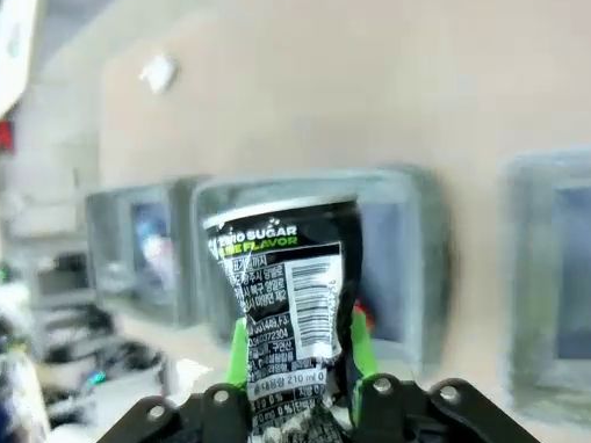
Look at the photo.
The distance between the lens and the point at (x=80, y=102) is 2905 mm.
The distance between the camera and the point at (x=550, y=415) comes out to 279 mm.
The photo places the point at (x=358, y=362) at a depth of 115 mm.
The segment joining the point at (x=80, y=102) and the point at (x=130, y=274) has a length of 2713 mm.
